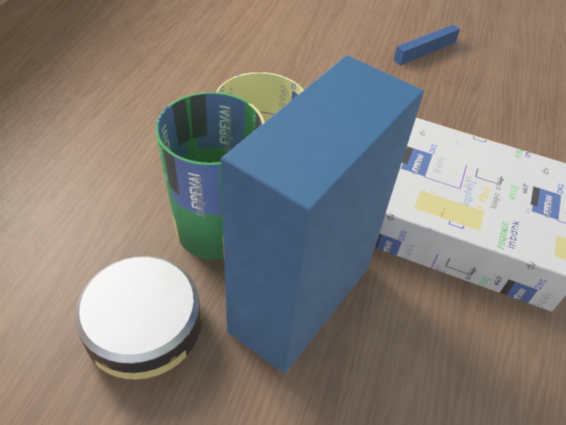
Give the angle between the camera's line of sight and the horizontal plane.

50°.

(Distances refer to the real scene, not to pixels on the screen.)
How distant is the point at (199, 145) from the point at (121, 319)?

15.1 cm.

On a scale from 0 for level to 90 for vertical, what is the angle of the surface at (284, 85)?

90°.

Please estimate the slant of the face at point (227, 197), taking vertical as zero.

0°.

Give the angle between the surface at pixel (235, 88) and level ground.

90°.

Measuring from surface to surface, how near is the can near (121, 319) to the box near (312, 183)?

1.9 cm.

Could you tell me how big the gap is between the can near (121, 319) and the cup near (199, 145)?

3.0 cm.

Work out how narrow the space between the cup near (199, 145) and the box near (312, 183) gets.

3.4 cm.

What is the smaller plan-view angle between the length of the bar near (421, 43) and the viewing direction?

51°.

